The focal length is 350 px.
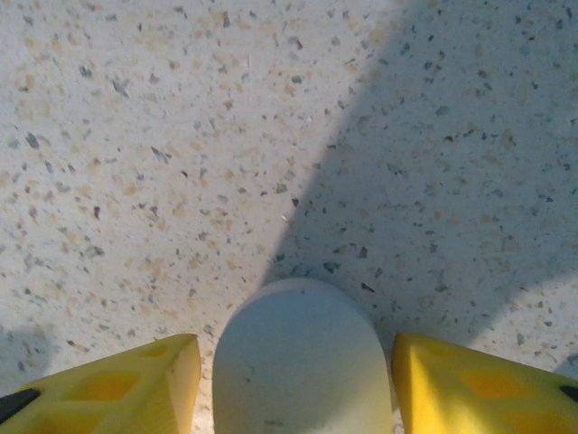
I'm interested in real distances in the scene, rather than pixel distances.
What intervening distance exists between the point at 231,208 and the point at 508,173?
0.079 meters

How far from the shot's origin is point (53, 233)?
10.6cm

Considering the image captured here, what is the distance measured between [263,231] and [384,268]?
0.119 ft

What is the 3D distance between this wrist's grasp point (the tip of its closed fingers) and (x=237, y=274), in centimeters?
2.7

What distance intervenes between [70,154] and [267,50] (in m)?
0.067

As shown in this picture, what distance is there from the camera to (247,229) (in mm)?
103

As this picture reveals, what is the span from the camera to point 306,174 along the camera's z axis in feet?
0.335

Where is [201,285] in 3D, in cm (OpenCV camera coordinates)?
(-2.6, 1.9, 10.4)

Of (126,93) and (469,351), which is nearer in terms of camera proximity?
(469,351)

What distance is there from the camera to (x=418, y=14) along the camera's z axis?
10.0 cm

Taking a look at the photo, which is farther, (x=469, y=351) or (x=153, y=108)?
(x=153, y=108)

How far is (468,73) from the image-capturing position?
0.099m

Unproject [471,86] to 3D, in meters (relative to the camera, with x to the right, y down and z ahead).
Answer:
(0.052, -0.038, 0.099)

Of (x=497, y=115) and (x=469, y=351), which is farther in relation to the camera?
(x=497, y=115)

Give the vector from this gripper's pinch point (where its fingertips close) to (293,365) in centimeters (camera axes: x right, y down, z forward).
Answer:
(-0.1, -0.6, -2.3)

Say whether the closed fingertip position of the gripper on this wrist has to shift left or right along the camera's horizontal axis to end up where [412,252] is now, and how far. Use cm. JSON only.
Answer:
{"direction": "right", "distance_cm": 3.3}

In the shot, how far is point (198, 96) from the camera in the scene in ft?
0.340

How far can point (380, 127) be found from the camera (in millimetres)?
101

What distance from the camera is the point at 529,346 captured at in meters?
0.099

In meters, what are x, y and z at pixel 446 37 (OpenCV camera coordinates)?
(0.045, -0.052, 0.100)

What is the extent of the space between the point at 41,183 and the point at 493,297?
13.7cm

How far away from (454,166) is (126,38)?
103 mm

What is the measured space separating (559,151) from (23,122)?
0.157 metres

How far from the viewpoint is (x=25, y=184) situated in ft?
0.350
